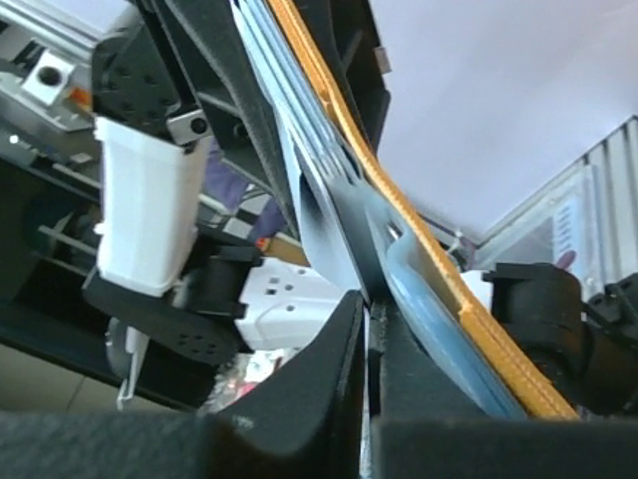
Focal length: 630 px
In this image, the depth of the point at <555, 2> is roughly 58 cm.
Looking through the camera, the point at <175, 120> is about 34 cm away.
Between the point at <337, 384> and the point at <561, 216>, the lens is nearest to the point at <337, 384>.
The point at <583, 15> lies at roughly 58 cm from the camera.
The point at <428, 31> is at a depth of 64 cm.
